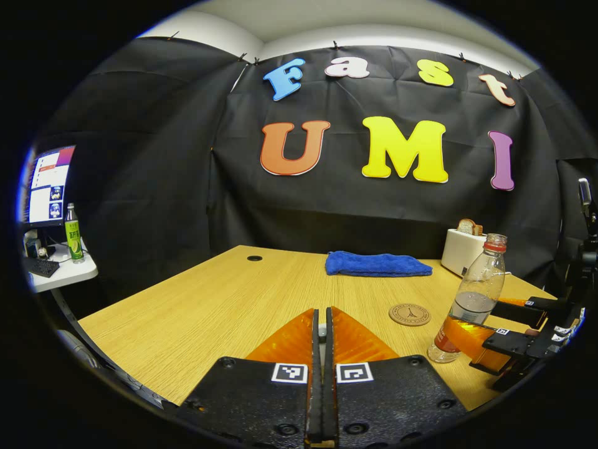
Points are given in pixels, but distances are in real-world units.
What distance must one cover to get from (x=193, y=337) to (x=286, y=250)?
23.41 inches

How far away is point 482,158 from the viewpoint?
1.657ft

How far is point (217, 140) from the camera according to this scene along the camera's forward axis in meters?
0.883

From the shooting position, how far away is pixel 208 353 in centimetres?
19.4

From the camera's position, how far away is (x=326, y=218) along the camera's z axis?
28.41 inches

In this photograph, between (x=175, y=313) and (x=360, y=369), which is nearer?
(x=360, y=369)

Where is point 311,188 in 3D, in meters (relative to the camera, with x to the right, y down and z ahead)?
(0.047, -0.156, 0.746)

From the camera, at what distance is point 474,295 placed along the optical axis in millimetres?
130

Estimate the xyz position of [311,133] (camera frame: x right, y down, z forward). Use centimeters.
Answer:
(4.3, -44.7, 76.7)

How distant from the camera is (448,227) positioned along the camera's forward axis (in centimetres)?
58.5

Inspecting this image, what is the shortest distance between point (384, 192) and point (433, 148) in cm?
29.7

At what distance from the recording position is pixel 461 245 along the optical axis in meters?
0.465

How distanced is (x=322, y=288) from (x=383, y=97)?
89.5 centimetres

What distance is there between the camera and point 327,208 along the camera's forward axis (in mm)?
719

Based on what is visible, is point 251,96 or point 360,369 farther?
point 251,96

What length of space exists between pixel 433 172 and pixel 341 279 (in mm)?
555

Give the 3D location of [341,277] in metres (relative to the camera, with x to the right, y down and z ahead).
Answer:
(0.112, 0.166, 0.513)

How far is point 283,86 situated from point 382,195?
2.847ft

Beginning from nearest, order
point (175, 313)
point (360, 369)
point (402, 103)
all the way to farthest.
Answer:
point (360, 369) → point (175, 313) → point (402, 103)

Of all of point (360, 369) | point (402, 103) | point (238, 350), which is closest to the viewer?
point (360, 369)

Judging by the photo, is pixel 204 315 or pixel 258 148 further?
pixel 258 148

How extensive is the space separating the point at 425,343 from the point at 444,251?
49.5 centimetres

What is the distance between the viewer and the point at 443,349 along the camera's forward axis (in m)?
0.143
